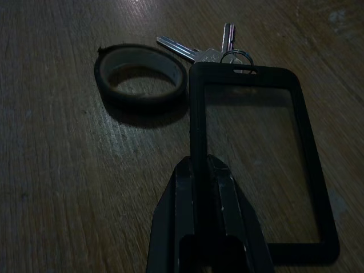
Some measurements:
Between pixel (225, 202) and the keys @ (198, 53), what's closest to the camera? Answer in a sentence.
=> Pixel (225, 202) sits closer.
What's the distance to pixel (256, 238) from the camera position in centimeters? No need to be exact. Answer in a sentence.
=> Its depth is about 7 centimetres.
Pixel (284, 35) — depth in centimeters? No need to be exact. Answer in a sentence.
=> It's about 17 centimetres away.
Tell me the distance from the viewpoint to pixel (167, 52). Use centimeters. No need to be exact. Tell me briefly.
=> Depth: 14 centimetres.
